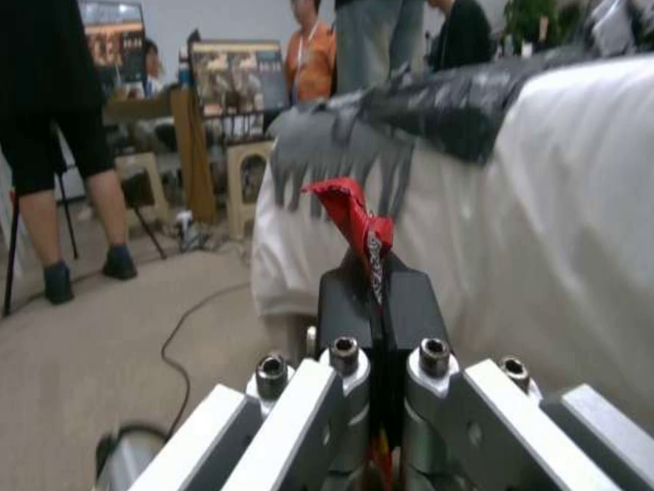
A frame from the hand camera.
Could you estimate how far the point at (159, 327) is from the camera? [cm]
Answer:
~133 cm
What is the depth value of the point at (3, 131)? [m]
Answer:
~1.46 m
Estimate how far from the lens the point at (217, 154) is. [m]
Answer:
~2.60 m
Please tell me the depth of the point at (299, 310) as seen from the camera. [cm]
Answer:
~90 cm
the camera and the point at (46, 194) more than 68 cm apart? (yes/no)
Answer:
yes
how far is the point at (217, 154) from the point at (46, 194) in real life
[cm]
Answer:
~117 cm
